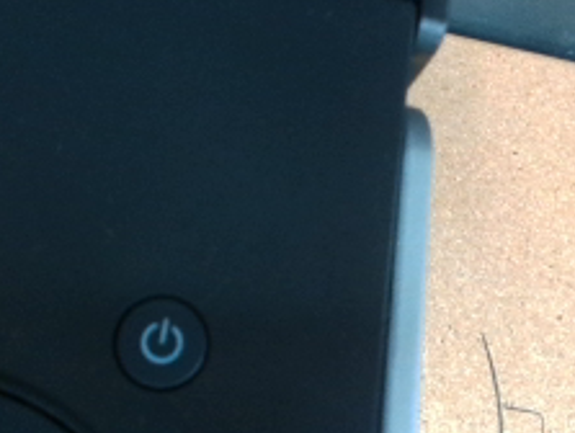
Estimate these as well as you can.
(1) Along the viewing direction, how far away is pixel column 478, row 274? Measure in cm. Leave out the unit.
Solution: 46.1
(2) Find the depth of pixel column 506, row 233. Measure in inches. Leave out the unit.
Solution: 18.7
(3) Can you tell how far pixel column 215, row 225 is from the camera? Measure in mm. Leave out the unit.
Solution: 111
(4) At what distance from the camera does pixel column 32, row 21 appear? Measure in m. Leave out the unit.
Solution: 0.115
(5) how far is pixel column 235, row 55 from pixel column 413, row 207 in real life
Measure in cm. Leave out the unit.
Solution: 3.6
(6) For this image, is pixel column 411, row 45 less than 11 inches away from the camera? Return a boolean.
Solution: True
